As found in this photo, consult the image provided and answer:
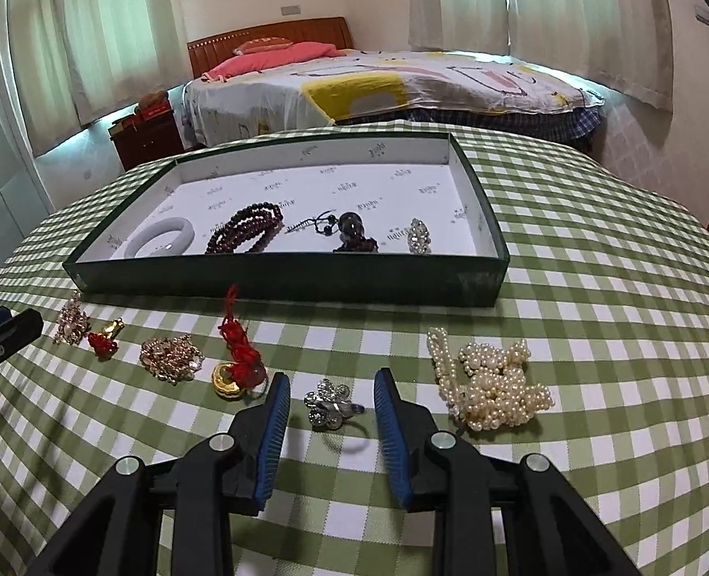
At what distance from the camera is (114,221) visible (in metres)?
0.252

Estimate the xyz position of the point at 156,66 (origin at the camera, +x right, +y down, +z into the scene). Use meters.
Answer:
(-1.370, -1.637, 1.560)

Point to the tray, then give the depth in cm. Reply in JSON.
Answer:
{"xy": [287, 284], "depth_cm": 17.4}

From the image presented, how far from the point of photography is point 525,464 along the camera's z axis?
65 mm

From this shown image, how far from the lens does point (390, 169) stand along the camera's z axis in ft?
1.015

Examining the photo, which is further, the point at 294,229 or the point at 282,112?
the point at 282,112

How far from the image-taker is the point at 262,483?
6.6 cm

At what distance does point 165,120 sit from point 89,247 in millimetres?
2027

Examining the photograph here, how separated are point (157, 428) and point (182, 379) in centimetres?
3.1

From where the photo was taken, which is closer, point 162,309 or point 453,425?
point 453,425

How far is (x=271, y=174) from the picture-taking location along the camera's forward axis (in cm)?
32.8

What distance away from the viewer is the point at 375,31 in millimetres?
1979

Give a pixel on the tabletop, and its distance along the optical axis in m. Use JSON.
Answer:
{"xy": [601, 341], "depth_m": 0.143}

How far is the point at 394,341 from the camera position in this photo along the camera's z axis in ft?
0.521

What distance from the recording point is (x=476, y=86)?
68.8cm

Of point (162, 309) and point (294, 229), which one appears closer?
point (162, 309)

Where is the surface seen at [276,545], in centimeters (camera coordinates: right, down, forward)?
(-2.7, 9.7, 8.9)

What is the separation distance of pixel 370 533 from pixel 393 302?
0.386 ft

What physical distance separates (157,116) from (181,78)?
0.417 metres

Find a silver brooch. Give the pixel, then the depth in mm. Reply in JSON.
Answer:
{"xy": [330, 404], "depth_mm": 129}
